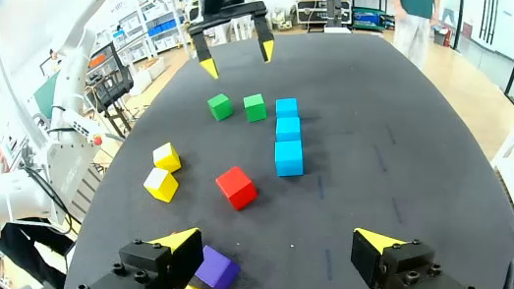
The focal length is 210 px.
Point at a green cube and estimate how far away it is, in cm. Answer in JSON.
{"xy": [253, 102], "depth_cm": 31.0}
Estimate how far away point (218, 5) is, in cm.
23.7
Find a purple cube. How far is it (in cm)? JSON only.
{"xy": [217, 269], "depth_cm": 15.1}
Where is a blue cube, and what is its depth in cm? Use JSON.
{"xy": [290, 165], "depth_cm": 23.3}
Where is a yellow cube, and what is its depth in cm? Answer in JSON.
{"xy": [161, 185], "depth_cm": 22.0}
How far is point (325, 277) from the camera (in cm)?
16.5
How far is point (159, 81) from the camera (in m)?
2.48
